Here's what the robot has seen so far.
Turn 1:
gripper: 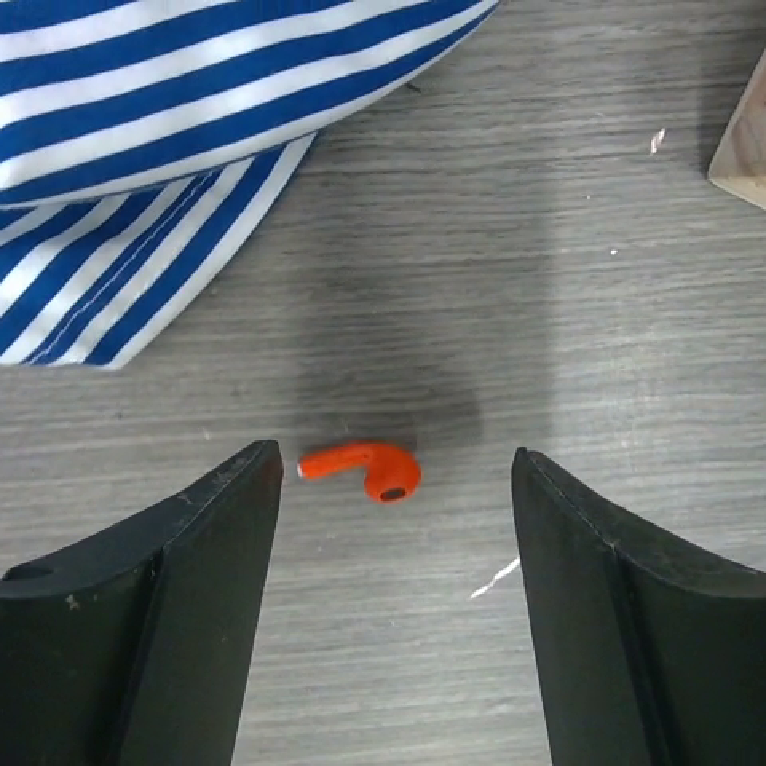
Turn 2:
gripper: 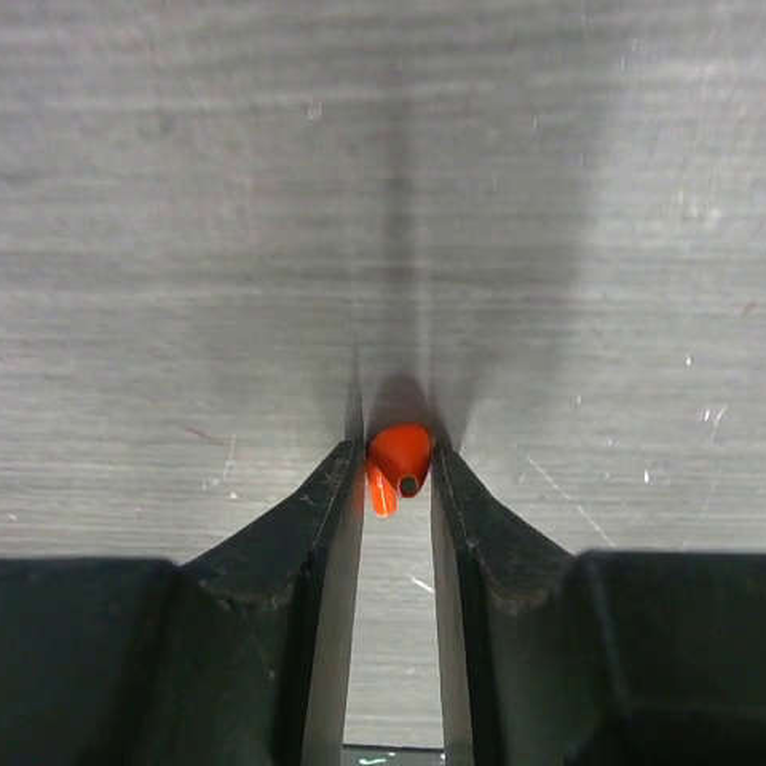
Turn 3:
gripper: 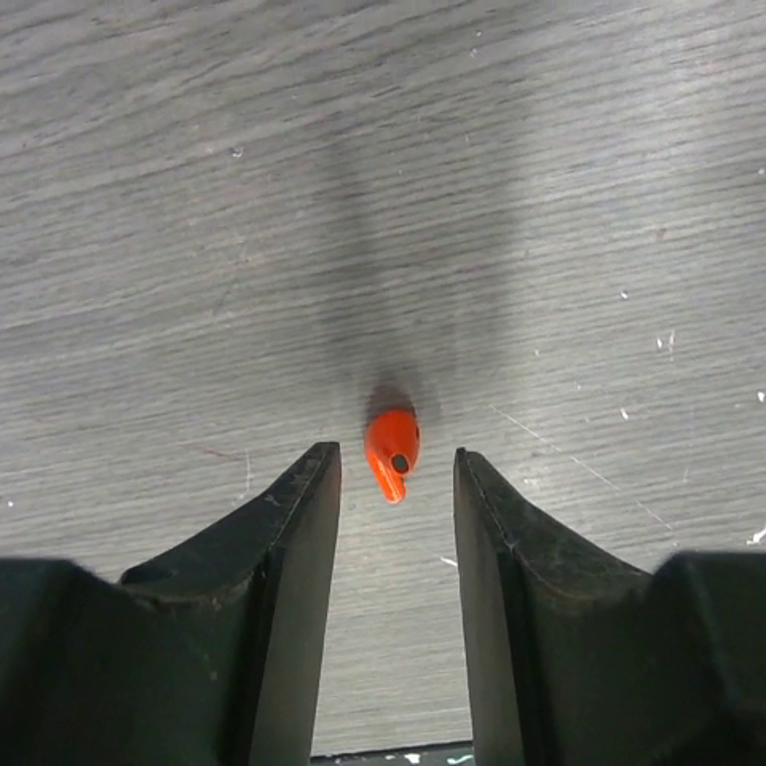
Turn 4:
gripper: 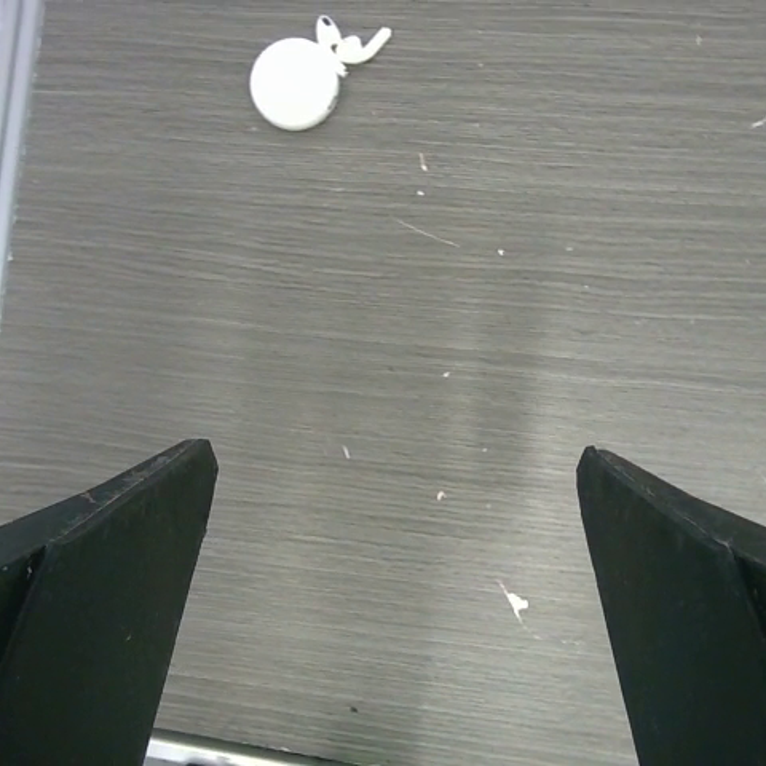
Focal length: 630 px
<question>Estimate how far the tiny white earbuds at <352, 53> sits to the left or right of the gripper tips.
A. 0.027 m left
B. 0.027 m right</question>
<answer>A</answer>
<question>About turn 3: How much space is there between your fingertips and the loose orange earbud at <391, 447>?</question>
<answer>0.003 m</answer>
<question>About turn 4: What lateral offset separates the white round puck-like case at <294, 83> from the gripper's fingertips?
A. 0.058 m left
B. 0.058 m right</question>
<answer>A</answer>
